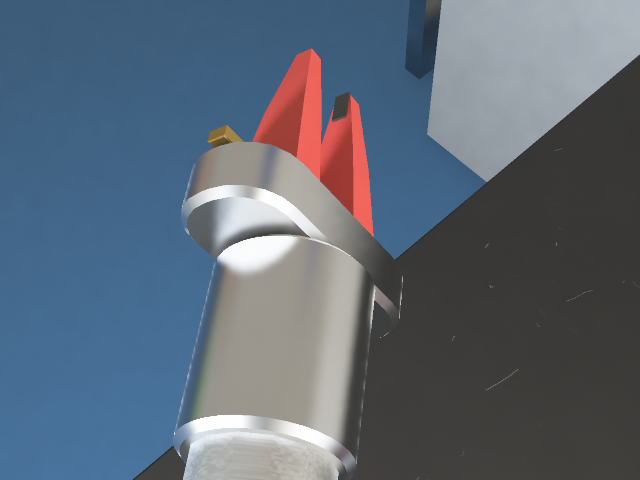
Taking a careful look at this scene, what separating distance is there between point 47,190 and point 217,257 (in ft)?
4.758

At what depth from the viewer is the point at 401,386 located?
2.090ft

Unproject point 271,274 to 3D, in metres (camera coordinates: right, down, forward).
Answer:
(-0.017, 0.012, 0.323)

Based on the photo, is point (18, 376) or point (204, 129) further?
point (204, 129)

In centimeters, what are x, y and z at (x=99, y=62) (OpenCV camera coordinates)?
(-45.4, -36.5, 187.6)

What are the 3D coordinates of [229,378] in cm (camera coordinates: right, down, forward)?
(-3.0, 4.6, 30.1)

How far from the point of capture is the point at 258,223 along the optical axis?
0.334 meters

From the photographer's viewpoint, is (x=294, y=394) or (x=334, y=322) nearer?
(x=294, y=394)

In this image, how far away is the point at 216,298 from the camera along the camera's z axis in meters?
0.330

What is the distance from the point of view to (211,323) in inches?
12.75

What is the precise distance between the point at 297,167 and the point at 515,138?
1.247 metres

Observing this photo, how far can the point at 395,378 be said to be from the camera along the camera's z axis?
0.640 m

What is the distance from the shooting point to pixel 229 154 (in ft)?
1.090

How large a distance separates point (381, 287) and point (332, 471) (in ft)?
0.286

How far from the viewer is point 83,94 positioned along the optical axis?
1834 mm

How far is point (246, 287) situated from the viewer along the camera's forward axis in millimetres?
323

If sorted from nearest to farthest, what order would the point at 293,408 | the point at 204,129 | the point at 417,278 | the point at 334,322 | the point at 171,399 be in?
1. the point at 293,408
2. the point at 334,322
3. the point at 417,278
4. the point at 171,399
5. the point at 204,129

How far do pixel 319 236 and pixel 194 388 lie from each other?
2.87 inches

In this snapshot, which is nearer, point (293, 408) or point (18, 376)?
point (293, 408)

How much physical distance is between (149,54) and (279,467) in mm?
1692

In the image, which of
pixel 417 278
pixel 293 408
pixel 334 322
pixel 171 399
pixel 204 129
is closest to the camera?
pixel 293 408

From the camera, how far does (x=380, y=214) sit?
1664 millimetres

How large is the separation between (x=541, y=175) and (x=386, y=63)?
116.7cm
